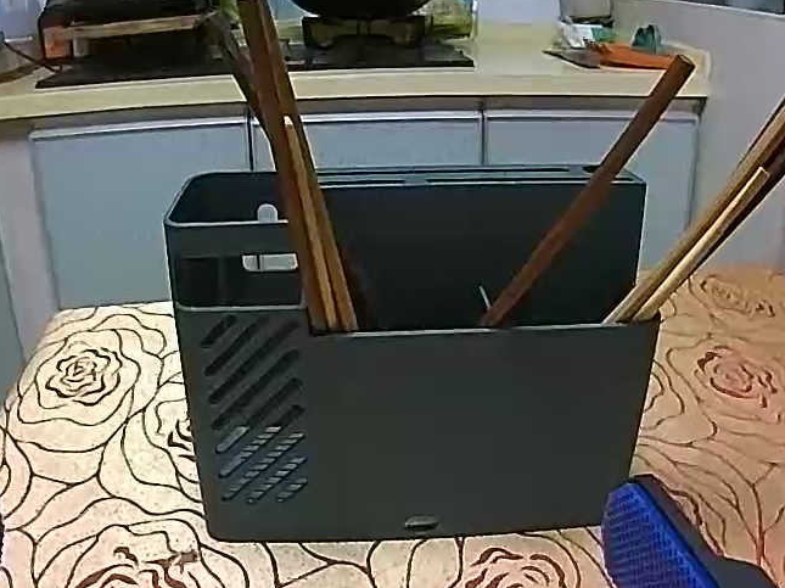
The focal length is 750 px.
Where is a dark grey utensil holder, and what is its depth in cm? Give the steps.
Pixel: (422, 424)
Opposite edges: (181, 358), (654, 349)
Size in the image = √((654 − 181)² + (358 − 349)²) = 473 px
True size ≈ 20.3 cm
Distance = focal length × true size ÷ size in the image = 750 × 20.3 ÷ 473 = 32.2 cm
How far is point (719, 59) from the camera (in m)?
1.03
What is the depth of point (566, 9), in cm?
151.1
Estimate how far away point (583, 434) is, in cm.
31.6
